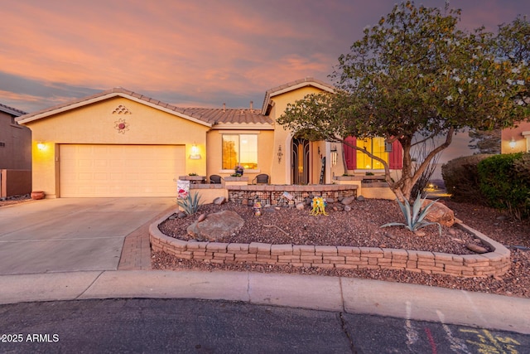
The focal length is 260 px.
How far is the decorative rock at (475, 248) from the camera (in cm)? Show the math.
Endpoints: (465, 244), (487, 252)
Real size ≈ 38.1 cm
Size in the image = sqrt((487 - 465)^2 + (252 - 244)^2) = 23 px
Distance from the camera = focal length * real size / size in the image = 260 * 38.1 / 23 = 430.7 cm
